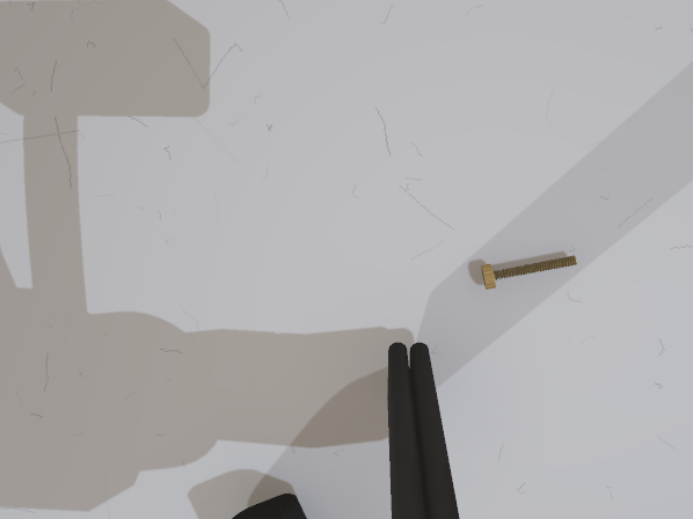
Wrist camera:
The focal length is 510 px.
Alignment to the bolt at [523, 270], two components please: lateral and vertical.
=> 1.3 inches to the right, 1.2 inches up
Alignment to the spot at [80, 300], two components please: lateral and vertical.
=> 4.2 inches to the left, 0.5 inches up
Exercise: find the lateral displacement from the fingertips to the spot at [117, 366].
=> 3.8 inches to the left
Teleop check — nudging the hand 0.4 inches forward, would it still be short of the spot at [80, 300]? (Y/N)
=> Y
Along the approach axis only, how far from the fingertips to the bolt at [523, 270]?
=> 0.2 inches
